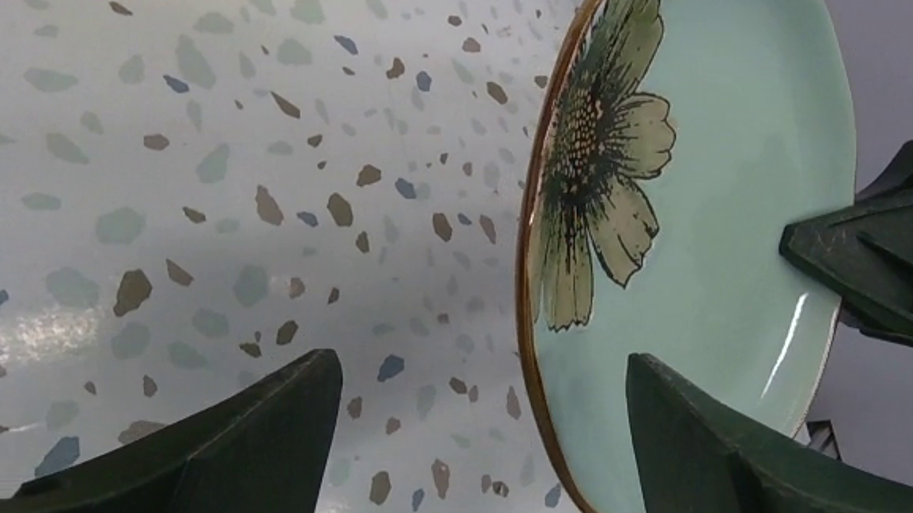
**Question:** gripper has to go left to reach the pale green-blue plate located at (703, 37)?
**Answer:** No.

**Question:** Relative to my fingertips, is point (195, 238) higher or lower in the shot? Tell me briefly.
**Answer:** In the shot, point (195, 238) appears higher than the fingertips.

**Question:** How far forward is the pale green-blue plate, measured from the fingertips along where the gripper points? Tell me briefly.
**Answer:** I'd say 4.1 in.

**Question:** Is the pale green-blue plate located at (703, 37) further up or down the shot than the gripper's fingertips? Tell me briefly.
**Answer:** The pale green-blue plate located at (703, 37) is further up in the shot.

